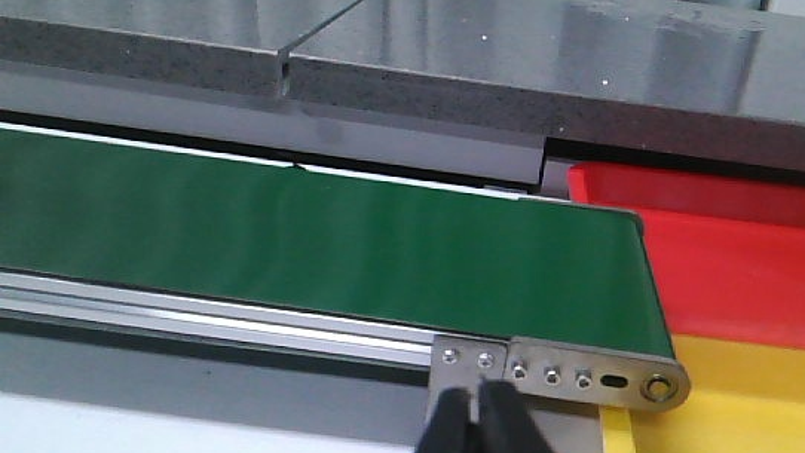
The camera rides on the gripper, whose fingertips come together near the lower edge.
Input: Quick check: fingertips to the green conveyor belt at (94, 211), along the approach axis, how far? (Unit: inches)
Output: approximately 10.5 in
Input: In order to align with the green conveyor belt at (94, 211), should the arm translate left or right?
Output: left
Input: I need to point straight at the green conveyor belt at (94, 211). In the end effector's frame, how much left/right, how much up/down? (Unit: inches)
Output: 7.9 in to the left / 1.9 in down
